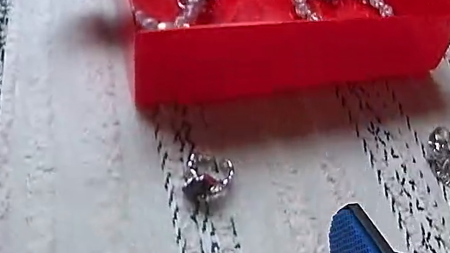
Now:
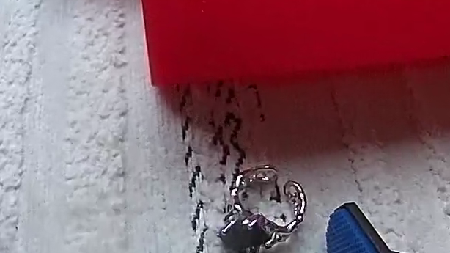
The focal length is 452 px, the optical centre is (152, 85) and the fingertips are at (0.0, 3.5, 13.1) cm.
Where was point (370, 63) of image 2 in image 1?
[276, 88]
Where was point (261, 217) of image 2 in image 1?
[206, 175]
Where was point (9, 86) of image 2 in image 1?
[38, 108]
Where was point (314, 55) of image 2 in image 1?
[238, 84]
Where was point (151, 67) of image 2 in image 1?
[135, 96]
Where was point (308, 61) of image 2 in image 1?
[234, 88]
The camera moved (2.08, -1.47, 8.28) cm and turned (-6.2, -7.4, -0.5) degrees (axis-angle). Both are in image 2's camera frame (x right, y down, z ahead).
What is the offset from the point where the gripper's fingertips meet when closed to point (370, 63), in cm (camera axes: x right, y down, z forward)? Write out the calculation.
In image 1: (276, 88)
Lens distortion: too large to triangulate
Depth ≈ 14.4 cm
Right of the camera ≈ 7.6 cm
Down from the camera ≈ -0.8 cm
Offset = (right, down, depth) - fingertips = (7.6, -0.8, 14.4) - (0.0, 3.5, 13.1) = (7.6, -4.3, 1.3) cm
Between the fingers? no
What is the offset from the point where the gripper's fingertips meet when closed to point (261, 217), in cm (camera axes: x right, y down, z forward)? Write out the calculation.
In image 1: (206, 175)
Lens distortion: small
Corrected for the turn = (206, 175) rotated by (6.2, 7.4, 0.5) degrees = (265, 127)
Parallax in y = 127 - 217 = -90 px
Pixels from centre = 127 - 85 = 42 px
Depth = (focal length × move down - pixels from centre × move ahead) / parallax = (452 × (-1.47) - 42 × 8.28) / (-90) = (-664.44 - 347.76) / (-90) = -1012.2 / (-90) = 11.2 cm
Right of the camera ≈ 2.8 cm
Down from the camera ≈ 3.4 cm
Offset = (right, down, depth) - fingertips = (2.8, 3.4, 11.2) - (0.0, 3.5, 13.1) = (2.8, -0.1, -1.9) cm
Between the fingers? maybe
